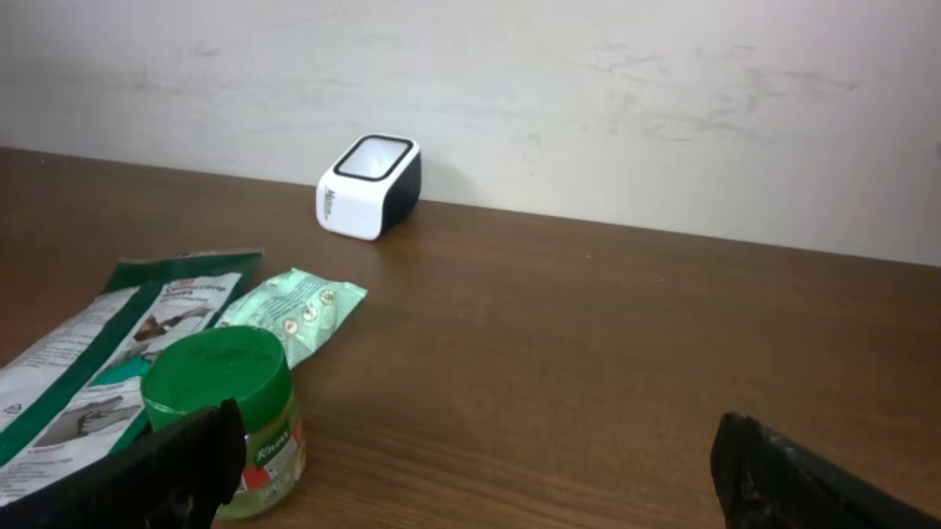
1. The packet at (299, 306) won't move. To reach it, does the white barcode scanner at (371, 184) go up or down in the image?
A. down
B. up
A.
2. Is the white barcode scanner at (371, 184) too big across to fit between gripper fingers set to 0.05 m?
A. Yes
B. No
A.
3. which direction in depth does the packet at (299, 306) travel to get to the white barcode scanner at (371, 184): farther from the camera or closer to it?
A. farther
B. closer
A.
